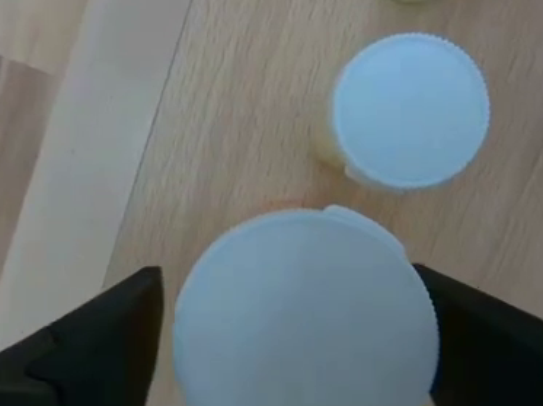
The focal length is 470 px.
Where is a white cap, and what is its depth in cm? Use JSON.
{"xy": [412, 92], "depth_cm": 7.8}
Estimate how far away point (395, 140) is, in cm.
7.9
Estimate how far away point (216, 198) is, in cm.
17.8
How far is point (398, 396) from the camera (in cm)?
7.6
